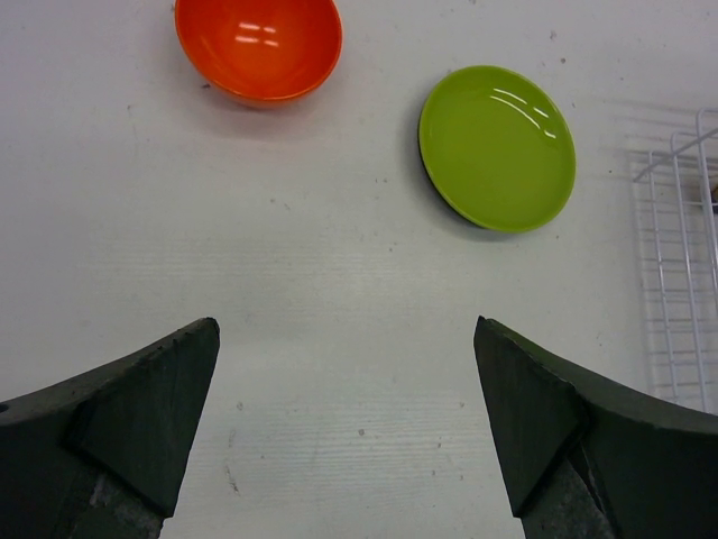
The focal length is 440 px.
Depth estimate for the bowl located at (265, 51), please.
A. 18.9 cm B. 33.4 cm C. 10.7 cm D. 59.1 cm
B. 33.4 cm
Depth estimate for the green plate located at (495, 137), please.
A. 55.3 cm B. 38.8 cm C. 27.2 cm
B. 38.8 cm
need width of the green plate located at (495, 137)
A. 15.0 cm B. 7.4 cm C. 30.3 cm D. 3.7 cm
A. 15.0 cm
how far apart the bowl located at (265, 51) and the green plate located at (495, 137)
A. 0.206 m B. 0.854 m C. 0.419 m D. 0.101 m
A. 0.206 m
